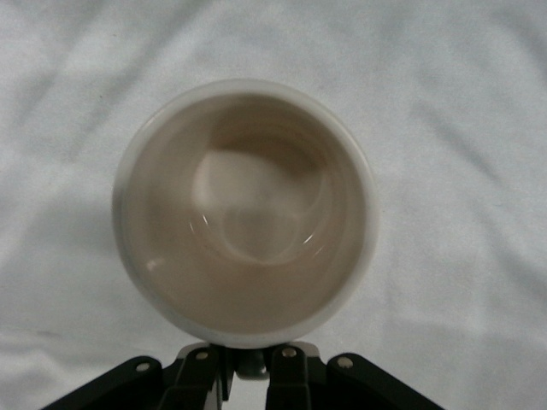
Query: Point to a mug. If it isn't there, say null.
Result: (244, 210)
Query: Guess how far the point at (173, 20) is from the lens.
Result: It's roughly 10 in from the lens.
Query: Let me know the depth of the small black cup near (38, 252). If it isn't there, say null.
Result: null
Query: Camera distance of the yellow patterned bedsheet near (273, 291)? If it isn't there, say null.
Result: null
